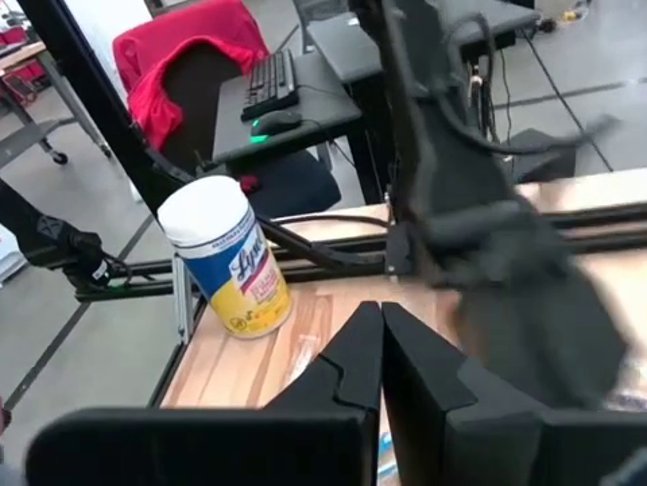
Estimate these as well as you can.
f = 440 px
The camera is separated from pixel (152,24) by 1438 millimeters.
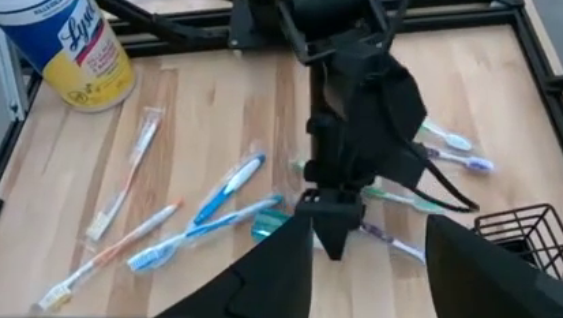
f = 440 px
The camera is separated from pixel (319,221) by 371 millimeters.
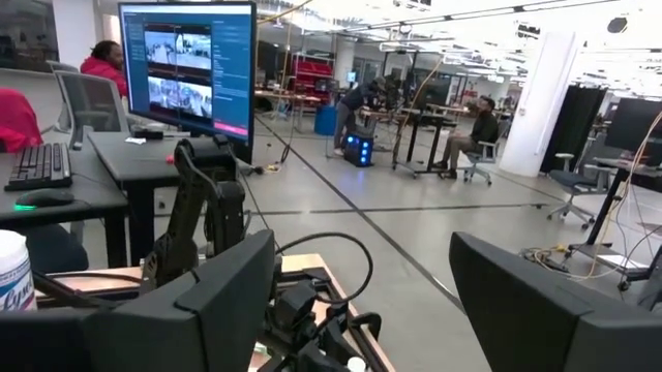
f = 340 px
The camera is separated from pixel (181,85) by 1188 millimeters.
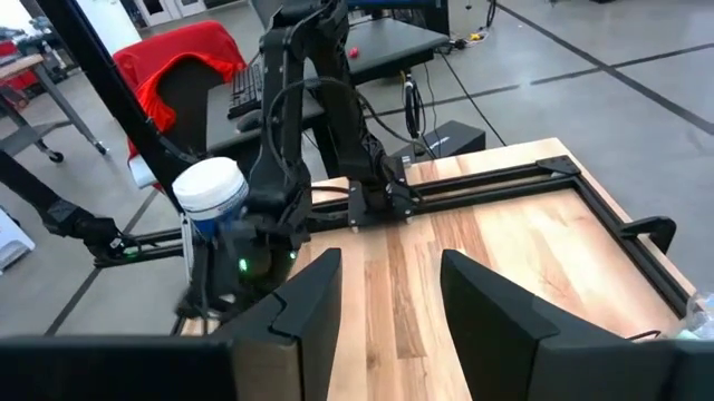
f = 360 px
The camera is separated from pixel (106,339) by 35 millimeters.
